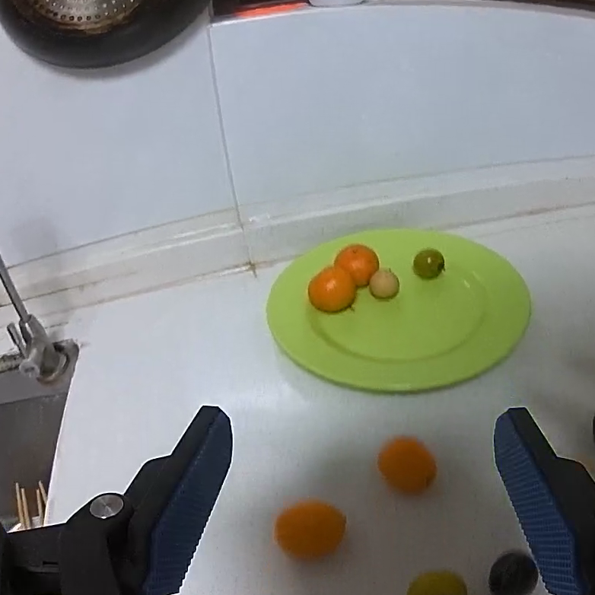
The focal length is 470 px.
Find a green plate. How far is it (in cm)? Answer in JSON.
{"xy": [446, 328], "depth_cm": 37.3}
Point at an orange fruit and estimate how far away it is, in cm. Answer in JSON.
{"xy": [404, 462], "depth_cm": 25.0}
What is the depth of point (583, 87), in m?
0.48
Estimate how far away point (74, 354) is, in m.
0.38
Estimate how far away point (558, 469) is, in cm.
8.6
